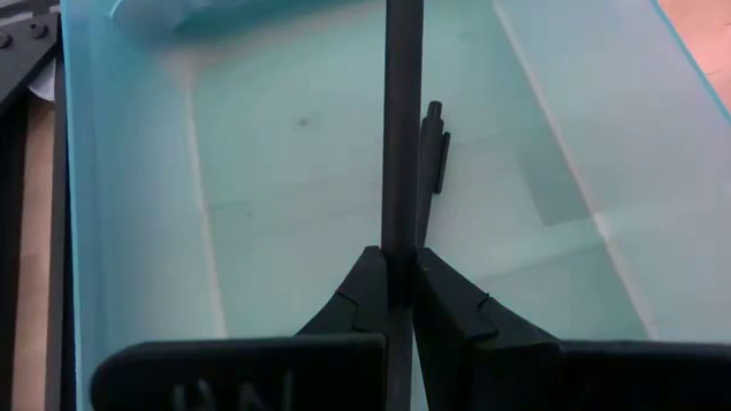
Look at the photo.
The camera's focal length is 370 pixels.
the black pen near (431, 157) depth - 17 centimeters.
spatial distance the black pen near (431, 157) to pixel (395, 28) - 8 centimeters.
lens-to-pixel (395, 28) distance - 10 centimeters.
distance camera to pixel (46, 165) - 20 centimeters.
